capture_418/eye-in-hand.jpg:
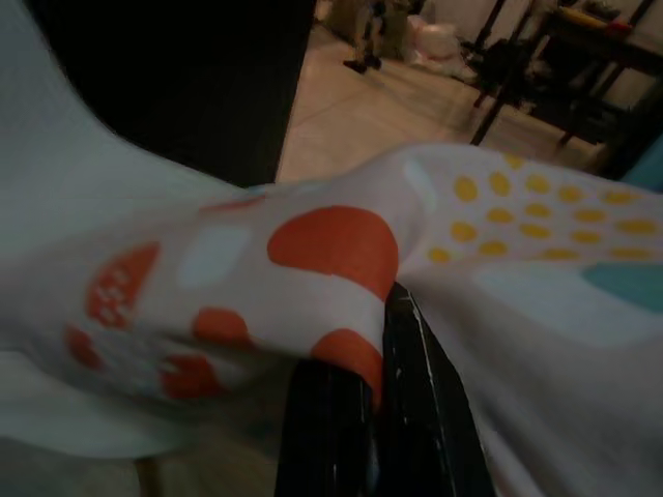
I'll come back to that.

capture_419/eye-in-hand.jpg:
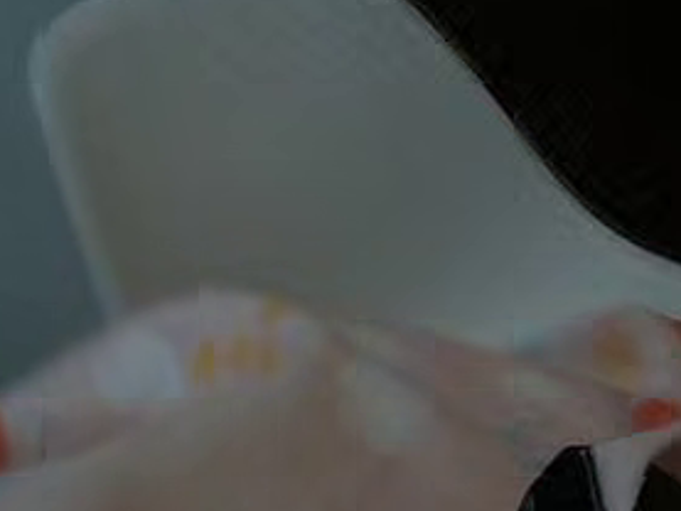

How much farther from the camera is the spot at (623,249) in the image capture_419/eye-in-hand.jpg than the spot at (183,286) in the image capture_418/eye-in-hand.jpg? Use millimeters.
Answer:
688
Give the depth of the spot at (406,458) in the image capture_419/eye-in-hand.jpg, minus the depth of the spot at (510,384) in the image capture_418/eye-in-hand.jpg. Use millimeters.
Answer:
46
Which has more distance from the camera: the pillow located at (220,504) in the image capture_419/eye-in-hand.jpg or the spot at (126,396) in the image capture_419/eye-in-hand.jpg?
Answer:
spot at (126,396) in the image capture_419/eye-in-hand.jpg
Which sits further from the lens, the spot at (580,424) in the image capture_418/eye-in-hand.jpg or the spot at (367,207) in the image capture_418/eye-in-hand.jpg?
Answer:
spot at (367,207) in the image capture_418/eye-in-hand.jpg
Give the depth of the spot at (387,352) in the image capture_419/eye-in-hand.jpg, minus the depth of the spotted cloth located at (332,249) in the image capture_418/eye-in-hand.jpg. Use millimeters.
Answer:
72
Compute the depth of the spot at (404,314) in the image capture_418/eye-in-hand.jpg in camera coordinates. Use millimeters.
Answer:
78
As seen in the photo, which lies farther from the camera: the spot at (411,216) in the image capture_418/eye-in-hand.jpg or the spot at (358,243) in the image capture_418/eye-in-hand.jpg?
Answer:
spot at (411,216) in the image capture_418/eye-in-hand.jpg
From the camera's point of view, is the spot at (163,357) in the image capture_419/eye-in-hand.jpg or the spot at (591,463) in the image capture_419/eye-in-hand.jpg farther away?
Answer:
spot at (163,357) in the image capture_419/eye-in-hand.jpg
